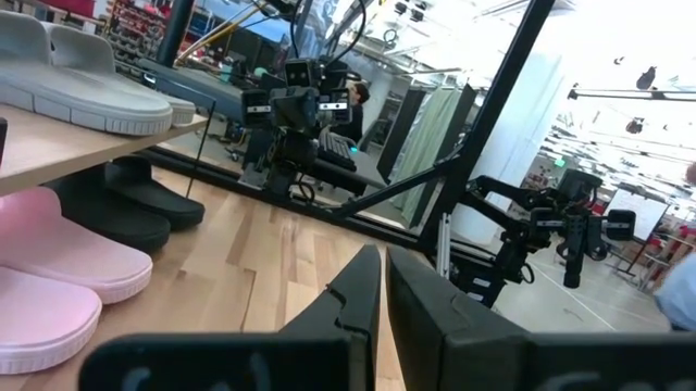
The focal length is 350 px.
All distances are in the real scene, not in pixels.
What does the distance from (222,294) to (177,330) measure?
60 millimetres

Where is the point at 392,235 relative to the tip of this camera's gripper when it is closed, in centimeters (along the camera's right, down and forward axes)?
(6.6, 4.8, 54.6)

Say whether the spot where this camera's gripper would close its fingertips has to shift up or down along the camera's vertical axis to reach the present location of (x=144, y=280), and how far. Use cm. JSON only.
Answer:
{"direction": "down", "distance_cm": 5.1}

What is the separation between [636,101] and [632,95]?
0.247ft

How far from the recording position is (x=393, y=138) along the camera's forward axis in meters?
3.254

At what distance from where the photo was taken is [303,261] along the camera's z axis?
0.444 metres

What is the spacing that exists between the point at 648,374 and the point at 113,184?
0.462 m

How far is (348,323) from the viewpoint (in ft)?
0.197

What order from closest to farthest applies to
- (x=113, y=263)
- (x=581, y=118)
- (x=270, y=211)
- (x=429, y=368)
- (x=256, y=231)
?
(x=429, y=368) < (x=113, y=263) < (x=256, y=231) < (x=270, y=211) < (x=581, y=118)

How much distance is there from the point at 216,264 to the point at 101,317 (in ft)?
0.391

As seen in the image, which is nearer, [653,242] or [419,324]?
[419,324]

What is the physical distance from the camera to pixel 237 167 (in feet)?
2.045

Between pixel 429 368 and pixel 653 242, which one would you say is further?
pixel 653 242

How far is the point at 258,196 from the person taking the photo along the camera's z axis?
567 millimetres

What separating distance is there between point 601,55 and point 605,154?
959mm

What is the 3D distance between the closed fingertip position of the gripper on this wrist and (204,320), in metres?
0.247

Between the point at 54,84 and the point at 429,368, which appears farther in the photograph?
the point at 54,84

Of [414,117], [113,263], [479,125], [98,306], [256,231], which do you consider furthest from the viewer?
[414,117]

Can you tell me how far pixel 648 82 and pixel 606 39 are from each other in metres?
0.572

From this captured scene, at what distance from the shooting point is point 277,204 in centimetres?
56.8

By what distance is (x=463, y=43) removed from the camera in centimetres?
363.9

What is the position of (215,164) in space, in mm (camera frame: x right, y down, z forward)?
(-230, -59, 597)

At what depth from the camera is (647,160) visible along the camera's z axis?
330.2cm

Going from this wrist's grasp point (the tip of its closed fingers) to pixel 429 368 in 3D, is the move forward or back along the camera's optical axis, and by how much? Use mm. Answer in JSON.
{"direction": "back", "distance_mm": 44}

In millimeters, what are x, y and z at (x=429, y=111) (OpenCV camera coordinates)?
(675, -759, 3045)

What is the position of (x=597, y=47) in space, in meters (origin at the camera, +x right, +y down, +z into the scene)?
(2.376, -1.464, 3.355)

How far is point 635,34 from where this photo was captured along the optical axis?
3225mm
